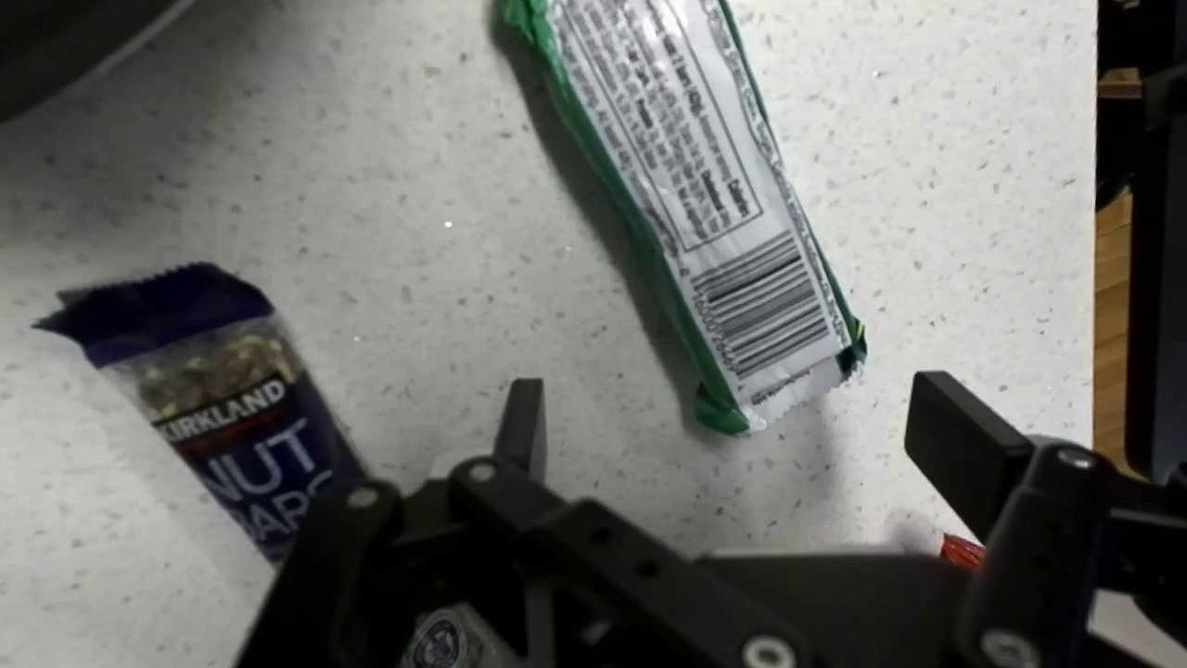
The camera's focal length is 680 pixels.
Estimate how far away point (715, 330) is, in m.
0.160
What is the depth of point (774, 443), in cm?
20.7
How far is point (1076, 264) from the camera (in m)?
0.201
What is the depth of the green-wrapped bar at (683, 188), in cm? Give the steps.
Real span ≈ 3.6 cm
Endpoints: (625, 217), (777, 143)
Apparent span = √((777 - 625)² + (217 - 143)²) = 169 px
Depth = focal length · real span / apparent span = 680 · 3.6 / 169 = 14.5 cm
